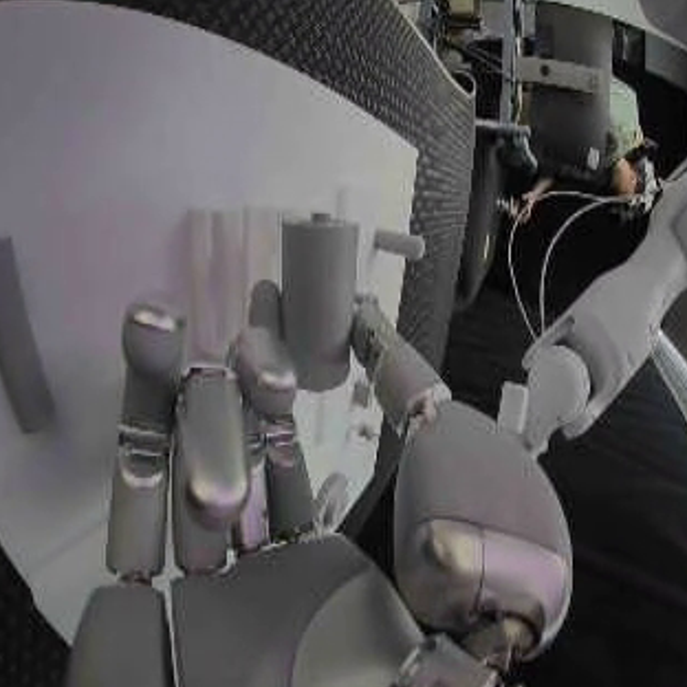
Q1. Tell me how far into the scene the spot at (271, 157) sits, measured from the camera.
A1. 14.3 cm

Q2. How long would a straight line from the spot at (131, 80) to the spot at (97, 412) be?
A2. 10.5 cm

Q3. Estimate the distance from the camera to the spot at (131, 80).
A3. 7.5 cm

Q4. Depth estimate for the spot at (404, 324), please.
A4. 39.3 cm

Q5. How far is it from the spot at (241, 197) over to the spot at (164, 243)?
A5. 4.4 cm

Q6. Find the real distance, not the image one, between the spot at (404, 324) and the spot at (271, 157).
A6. 28.3 cm

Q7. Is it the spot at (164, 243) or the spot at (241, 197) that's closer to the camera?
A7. the spot at (164, 243)

